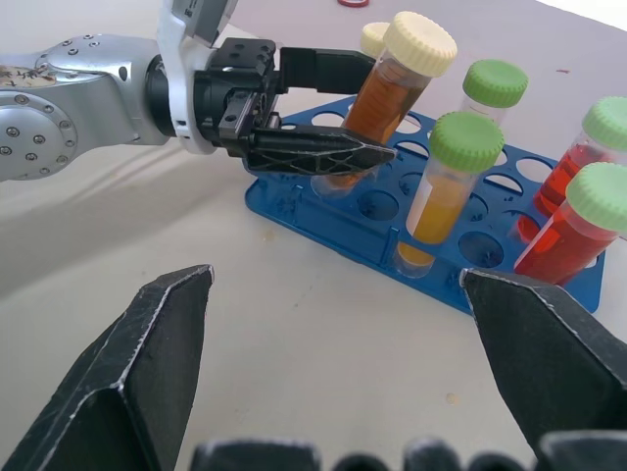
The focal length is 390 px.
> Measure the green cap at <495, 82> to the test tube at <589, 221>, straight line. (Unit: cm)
9.1 centimeters
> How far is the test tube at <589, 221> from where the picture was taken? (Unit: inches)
6.7 inches
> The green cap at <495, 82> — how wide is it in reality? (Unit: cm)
3.3 centimeters
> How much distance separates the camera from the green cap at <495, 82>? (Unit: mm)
211 millimeters
